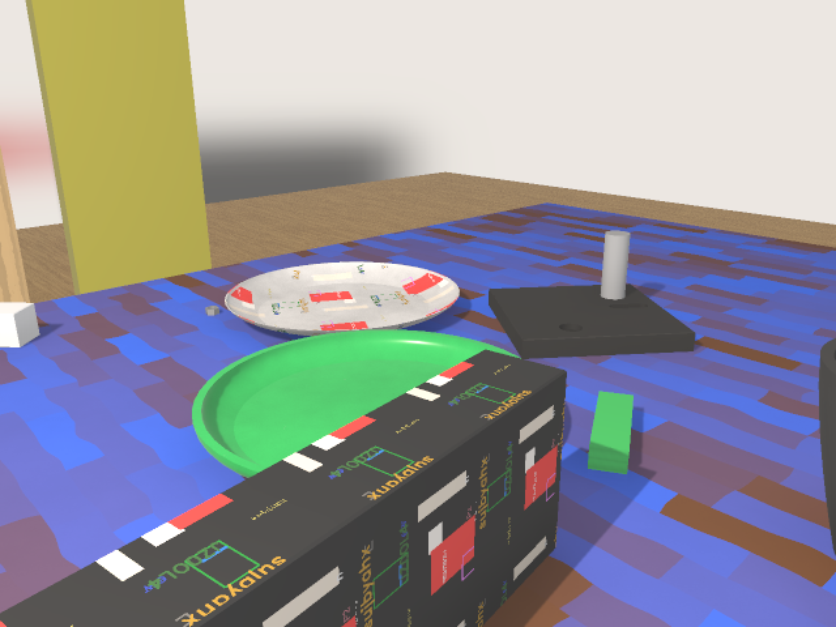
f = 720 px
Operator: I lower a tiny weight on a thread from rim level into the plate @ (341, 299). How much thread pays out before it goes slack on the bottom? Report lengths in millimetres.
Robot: 13 mm
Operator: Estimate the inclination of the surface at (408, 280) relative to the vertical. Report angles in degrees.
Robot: 65°
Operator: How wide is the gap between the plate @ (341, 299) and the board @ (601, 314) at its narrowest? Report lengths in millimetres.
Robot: 26 mm
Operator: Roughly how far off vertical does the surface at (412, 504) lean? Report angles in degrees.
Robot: 0°
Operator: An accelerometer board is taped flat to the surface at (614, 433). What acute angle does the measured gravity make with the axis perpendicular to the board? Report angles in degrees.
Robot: 0°
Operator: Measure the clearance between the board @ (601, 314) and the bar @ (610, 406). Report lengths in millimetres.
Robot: 83 mm
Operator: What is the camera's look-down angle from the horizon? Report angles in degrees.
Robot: 19°
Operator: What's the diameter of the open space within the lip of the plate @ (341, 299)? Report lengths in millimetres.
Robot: 185 mm
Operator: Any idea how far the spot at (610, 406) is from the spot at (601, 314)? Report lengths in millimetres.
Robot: 155 mm
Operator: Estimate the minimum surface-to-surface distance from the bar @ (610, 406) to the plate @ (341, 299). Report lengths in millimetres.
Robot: 154 mm
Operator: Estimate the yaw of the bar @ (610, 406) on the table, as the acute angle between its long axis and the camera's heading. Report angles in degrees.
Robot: 18°
